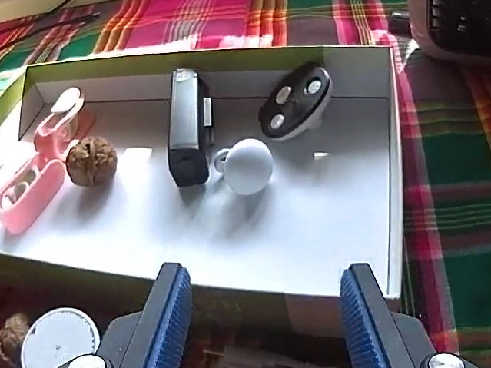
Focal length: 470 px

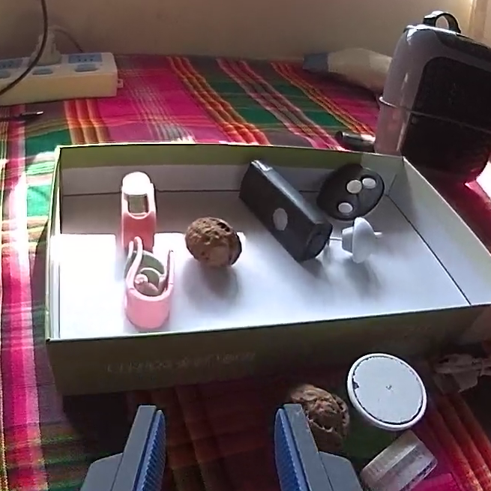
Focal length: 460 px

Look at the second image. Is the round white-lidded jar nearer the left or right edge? right
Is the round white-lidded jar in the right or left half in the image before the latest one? left
